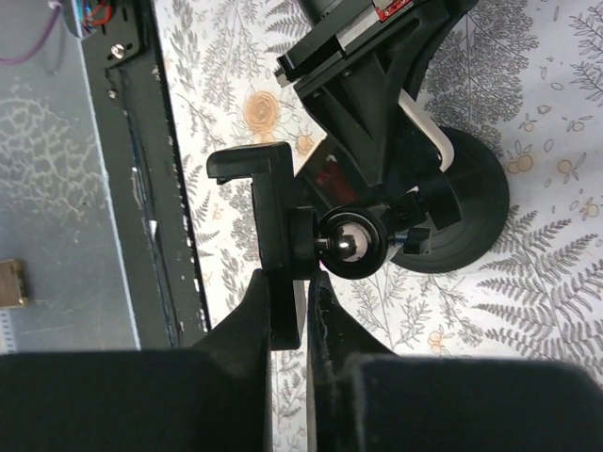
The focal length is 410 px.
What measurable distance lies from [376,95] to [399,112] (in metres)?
0.022

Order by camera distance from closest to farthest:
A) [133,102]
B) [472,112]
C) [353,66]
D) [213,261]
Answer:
[353,66] → [472,112] → [213,261] → [133,102]

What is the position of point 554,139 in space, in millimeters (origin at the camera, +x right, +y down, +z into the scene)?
(171, -58, 276)

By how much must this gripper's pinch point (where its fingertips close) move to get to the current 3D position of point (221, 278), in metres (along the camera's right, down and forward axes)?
(-0.083, 0.036, 0.289)

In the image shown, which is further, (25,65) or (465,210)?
(25,65)

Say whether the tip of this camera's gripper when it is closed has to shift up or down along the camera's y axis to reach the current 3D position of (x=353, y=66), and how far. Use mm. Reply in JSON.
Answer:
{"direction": "up", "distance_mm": 110}

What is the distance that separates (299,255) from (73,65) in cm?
52.7

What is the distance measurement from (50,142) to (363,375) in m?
0.653

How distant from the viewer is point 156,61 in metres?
0.446

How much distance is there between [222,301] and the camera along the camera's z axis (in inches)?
17.41

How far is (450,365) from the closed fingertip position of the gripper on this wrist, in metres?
0.117

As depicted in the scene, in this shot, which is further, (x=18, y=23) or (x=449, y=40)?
(x=18, y=23)

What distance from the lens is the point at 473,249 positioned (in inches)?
11.60

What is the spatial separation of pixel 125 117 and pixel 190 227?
0.512 ft

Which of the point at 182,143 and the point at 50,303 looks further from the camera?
the point at 50,303

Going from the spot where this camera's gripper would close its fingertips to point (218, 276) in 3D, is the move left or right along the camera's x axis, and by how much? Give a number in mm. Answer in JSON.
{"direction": "left", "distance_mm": 88}

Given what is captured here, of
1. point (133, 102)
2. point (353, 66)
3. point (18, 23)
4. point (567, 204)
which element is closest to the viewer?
point (353, 66)

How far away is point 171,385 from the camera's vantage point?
0.033m

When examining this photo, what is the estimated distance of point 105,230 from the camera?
52.4 centimetres

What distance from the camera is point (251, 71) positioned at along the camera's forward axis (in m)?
0.388

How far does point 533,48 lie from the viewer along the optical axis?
0.276m

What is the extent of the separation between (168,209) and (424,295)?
0.295m

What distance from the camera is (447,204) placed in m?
0.204

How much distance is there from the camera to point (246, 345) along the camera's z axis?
0.265 ft

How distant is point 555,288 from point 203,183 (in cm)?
33.2

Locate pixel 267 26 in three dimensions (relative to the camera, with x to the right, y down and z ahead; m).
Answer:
(-0.032, -0.183, 0.374)

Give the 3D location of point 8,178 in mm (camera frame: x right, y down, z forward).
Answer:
(-467, -76, 636)
